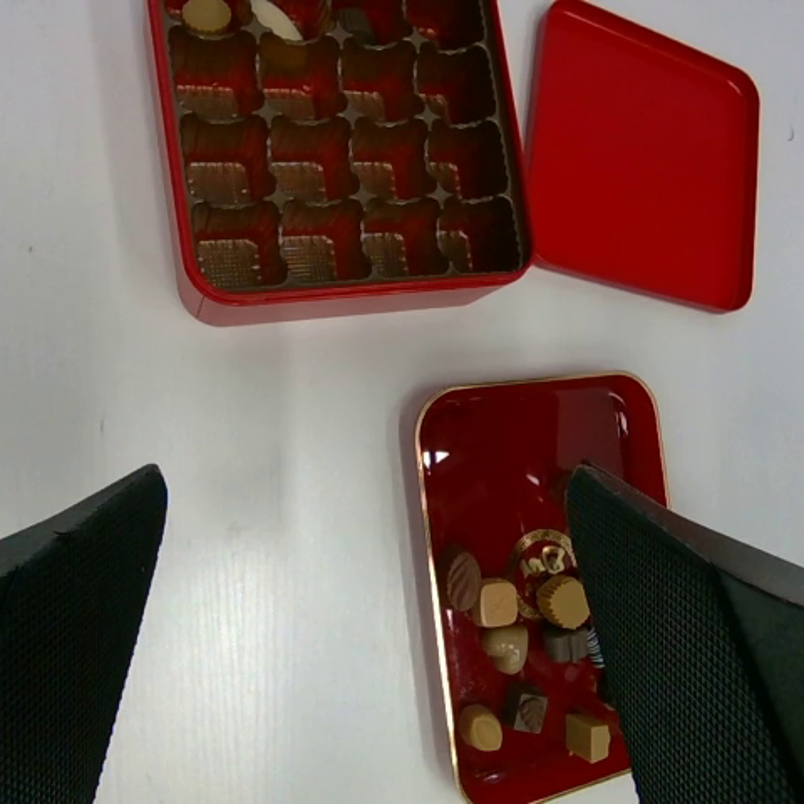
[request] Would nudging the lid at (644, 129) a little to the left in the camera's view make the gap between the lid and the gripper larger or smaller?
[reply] Smaller.
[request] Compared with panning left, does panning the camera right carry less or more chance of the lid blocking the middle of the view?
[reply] More.
